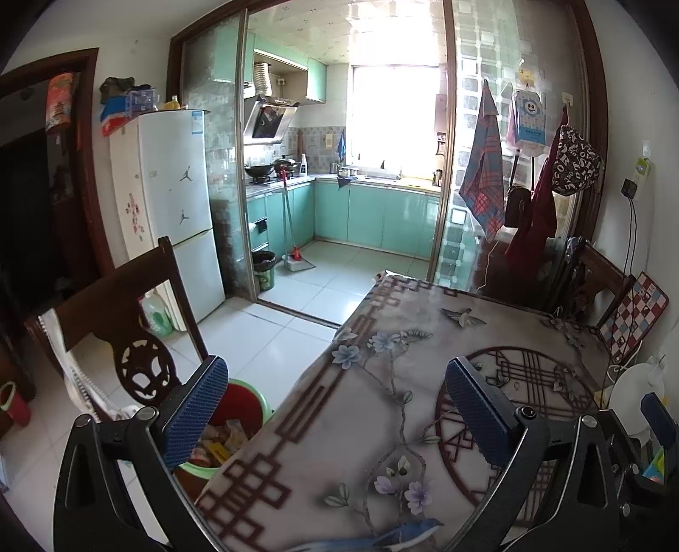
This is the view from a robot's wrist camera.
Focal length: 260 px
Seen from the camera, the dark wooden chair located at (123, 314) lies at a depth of 0.439 meters.
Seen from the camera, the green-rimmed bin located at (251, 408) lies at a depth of 0.532 meters.
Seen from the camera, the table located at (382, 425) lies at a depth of 0.370 meters.
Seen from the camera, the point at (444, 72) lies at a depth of 2.020 meters.
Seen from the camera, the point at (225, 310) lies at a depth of 1.873 meters.
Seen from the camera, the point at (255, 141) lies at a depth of 2.364 meters.
